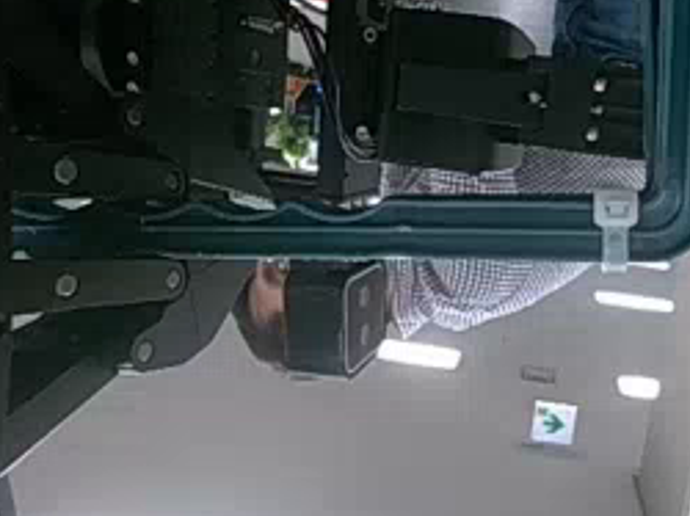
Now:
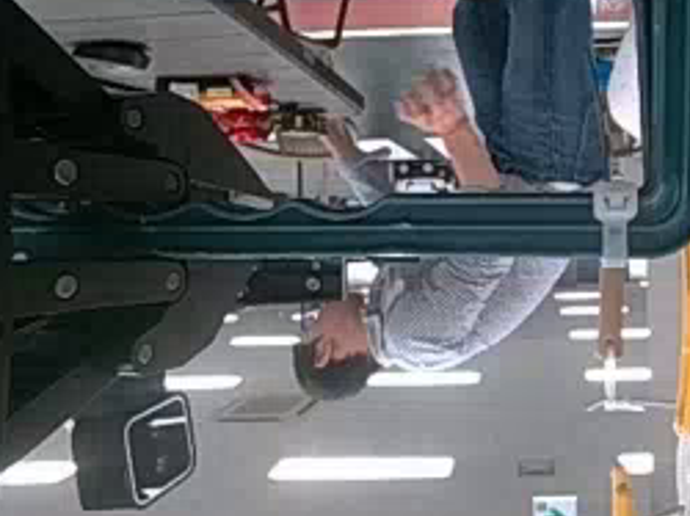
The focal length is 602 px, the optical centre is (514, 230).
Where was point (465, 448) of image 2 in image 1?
[472, 345]
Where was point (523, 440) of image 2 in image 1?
[529, 347]
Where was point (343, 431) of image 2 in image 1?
hidden
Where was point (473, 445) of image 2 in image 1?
[481, 343]
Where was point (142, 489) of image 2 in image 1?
[352, 357]
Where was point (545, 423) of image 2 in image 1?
[553, 335]
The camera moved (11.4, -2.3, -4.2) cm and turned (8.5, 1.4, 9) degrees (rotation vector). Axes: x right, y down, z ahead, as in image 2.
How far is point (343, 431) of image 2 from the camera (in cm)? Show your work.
In image 1: hidden, so can't triangulate
Depth ~ 392.0 cm
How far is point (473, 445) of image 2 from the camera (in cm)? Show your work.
In image 1: (481, 343)
Lens distortion: small
Corrected for the turn = (481, 343) rotated by (-8.5, -1.4, -9) degrees = (491, 444)
Disparity in x = 491 - 473 = 18 px
Pixels from centre = 491 - 514 = -23 px
Depth = (focal length * move right - pixels from centre * move ahead) / disparity = (602 * 11.4 - (-23) * (-4.2)) / 18 = (6862.8 - 96.6) / 18 = 6766.2 / 18 = 375.9 cm
